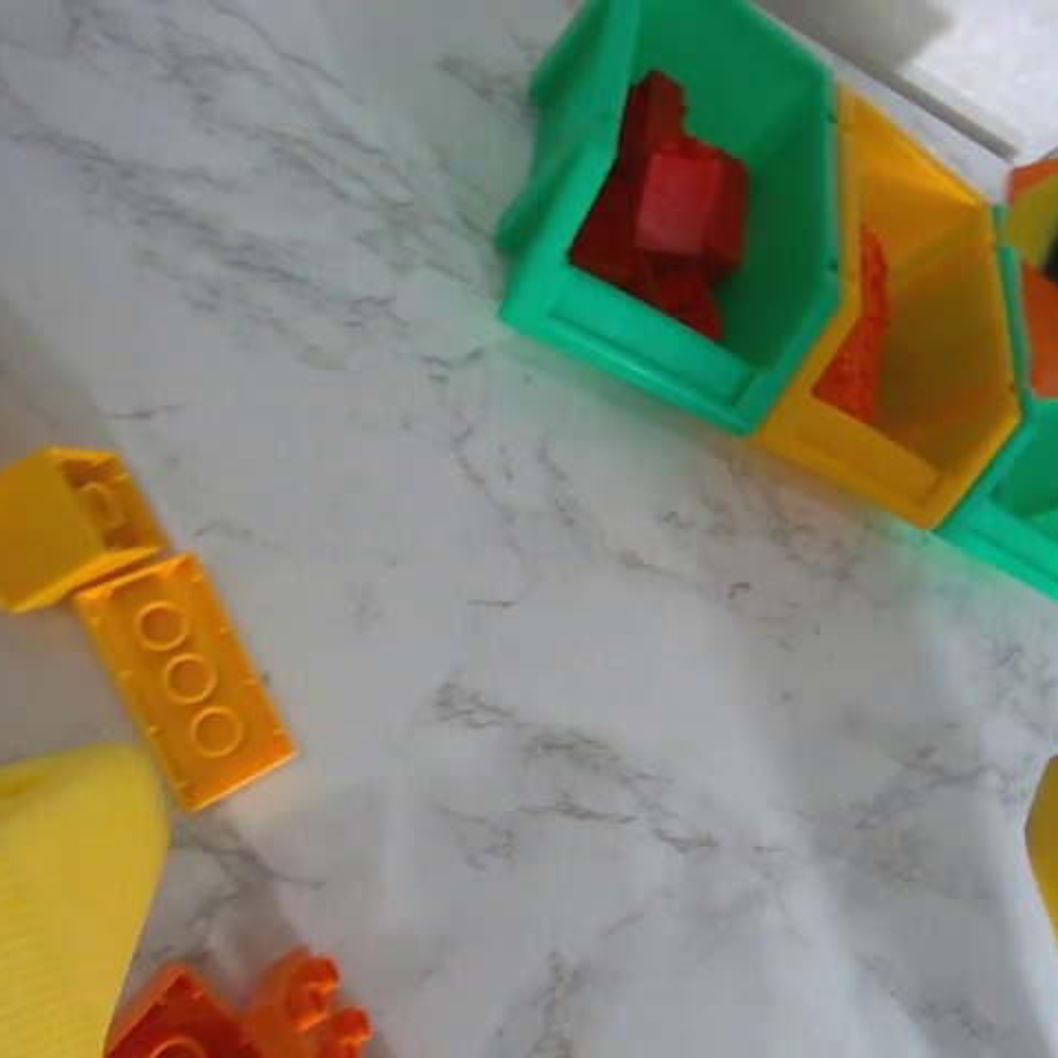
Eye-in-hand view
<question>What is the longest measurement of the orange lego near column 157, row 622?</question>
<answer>The maximum extent of the orange lego near column 157, row 622 is roughly 6.4cm.</answer>
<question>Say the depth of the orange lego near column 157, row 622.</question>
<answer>The camera's distance to the orange lego near column 157, row 622 comes out to 23.1cm.</answer>
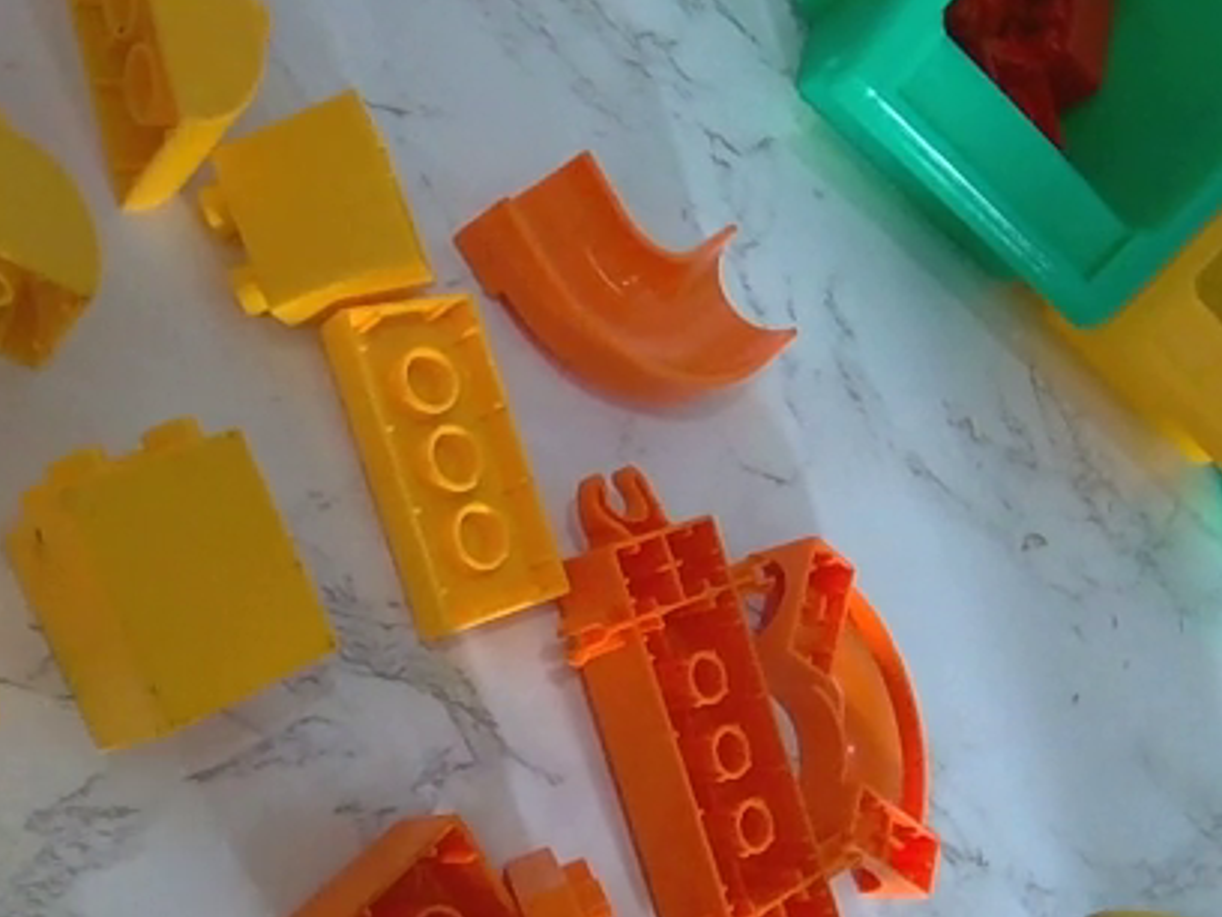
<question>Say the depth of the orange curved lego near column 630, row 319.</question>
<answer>The camera's distance to the orange curved lego near column 630, row 319 comes out to 26.1cm.</answer>
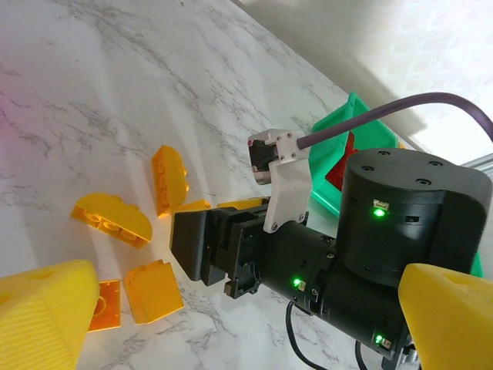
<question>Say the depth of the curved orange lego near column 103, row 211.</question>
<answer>The camera's distance to the curved orange lego near column 103, row 211 comes out to 23.5cm.</answer>
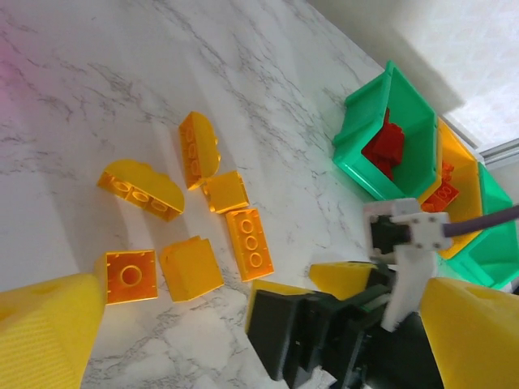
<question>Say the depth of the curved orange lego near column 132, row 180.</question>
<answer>The camera's distance to the curved orange lego near column 132, row 180 comes out to 22.9cm.</answer>
